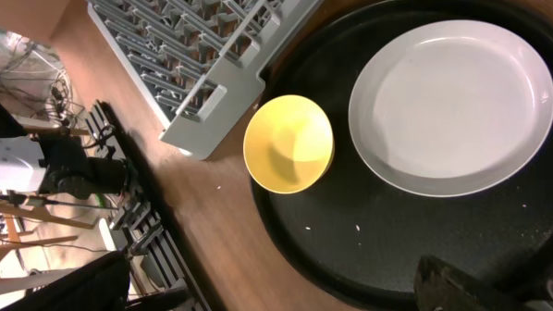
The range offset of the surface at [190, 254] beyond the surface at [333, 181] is 96 mm.
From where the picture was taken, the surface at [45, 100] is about 2191 mm away.
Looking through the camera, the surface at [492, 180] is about 289 mm away.
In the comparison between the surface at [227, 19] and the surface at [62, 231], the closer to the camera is the surface at [227, 19].
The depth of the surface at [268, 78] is 444 mm.
